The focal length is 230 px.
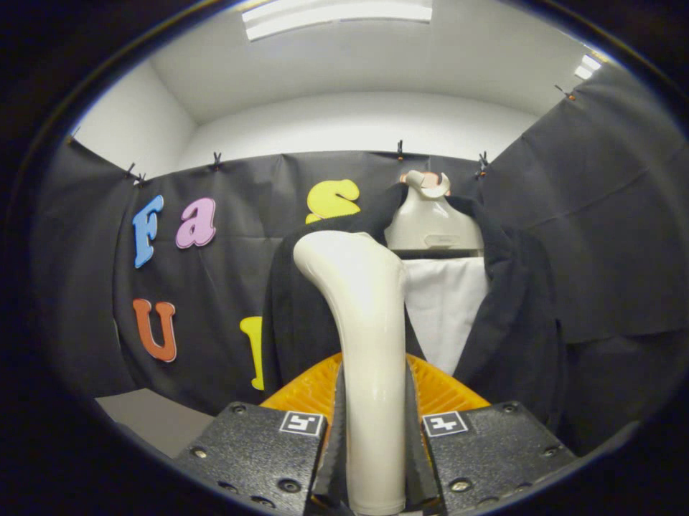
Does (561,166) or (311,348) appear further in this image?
(561,166)

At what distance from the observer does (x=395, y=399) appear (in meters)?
0.09

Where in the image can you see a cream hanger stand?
(433, 222)

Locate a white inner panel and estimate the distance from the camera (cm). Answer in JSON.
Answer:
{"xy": [446, 308], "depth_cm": 22.0}

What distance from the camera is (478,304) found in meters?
0.21

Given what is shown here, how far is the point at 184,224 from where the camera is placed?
0.76m

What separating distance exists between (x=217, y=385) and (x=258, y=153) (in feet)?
3.61

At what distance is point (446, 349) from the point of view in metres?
0.20

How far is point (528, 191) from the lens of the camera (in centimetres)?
53.6

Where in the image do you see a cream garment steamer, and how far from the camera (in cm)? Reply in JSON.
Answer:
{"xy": [363, 315], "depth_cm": 11.8}

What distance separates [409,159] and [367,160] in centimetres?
20.2

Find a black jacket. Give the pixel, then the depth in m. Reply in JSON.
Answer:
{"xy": [517, 322], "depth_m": 0.199}

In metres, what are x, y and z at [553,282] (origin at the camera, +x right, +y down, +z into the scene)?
(0.292, 0.040, 0.225)

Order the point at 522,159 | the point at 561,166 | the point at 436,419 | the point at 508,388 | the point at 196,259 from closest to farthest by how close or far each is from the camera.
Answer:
the point at 436,419 < the point at 508,388 < the point at 561,166 < the point at 522,159 < the point at 196,259

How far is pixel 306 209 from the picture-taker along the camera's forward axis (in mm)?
781

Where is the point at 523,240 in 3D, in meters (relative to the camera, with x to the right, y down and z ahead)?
(0.256, -0.031, 0.261)

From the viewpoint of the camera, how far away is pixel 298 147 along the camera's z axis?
0.90 m

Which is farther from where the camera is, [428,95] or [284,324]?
[428,95]

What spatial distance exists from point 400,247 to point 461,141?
1092 mm

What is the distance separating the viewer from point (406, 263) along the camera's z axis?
243 mm

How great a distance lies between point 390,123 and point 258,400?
1489 mm
